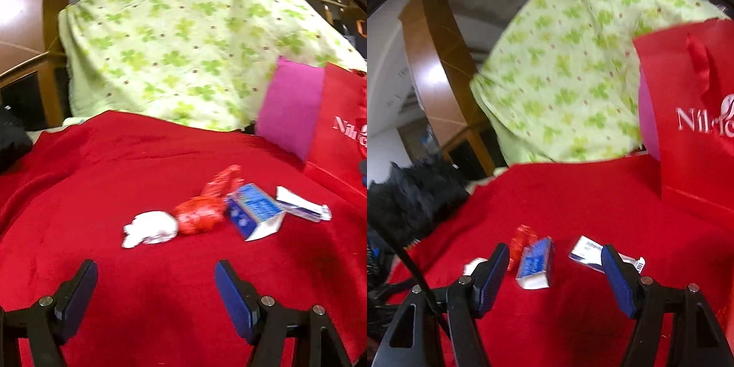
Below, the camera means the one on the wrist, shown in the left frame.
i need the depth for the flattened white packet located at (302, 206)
~277 millimetres
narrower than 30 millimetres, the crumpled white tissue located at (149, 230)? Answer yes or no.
no
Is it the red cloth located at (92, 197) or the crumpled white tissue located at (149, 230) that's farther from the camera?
the red cloth
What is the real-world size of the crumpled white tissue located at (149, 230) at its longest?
~79 millimetres
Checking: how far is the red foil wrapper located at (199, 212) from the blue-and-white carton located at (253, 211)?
~82 millimetres
